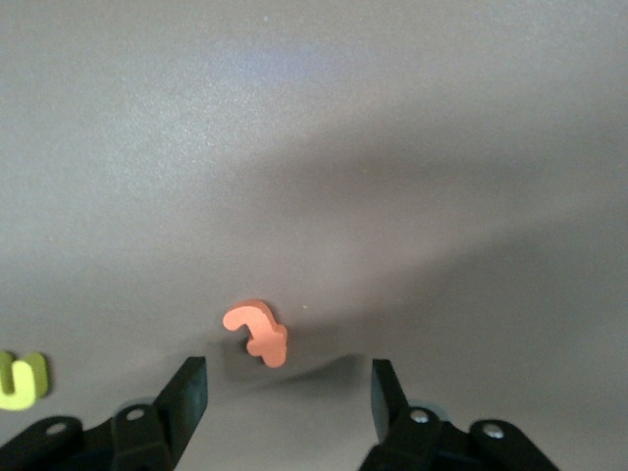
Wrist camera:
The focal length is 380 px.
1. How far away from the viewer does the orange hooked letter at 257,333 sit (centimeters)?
15.5 cm.
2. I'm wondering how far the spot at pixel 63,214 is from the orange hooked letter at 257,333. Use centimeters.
9.2 cm.
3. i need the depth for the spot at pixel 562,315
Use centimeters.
15.8 cm.
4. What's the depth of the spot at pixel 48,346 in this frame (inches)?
6.5 in.
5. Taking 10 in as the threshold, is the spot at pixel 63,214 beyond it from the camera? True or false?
False.
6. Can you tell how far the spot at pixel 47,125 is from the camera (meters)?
0.144 m.
